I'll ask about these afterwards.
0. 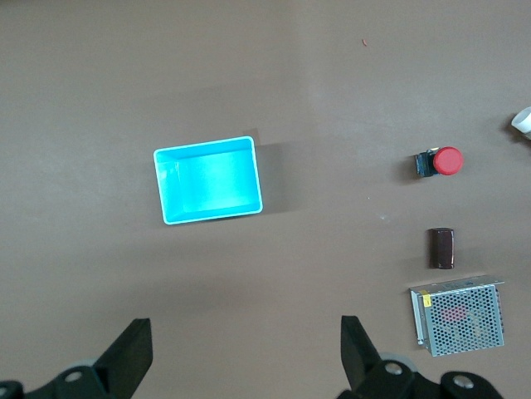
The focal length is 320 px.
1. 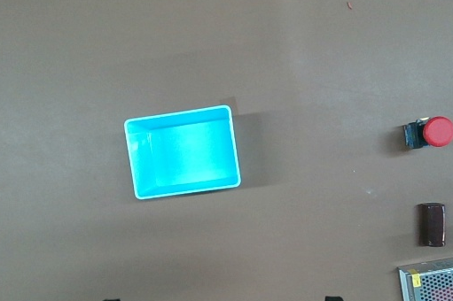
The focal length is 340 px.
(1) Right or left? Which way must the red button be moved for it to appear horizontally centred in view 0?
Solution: Left.
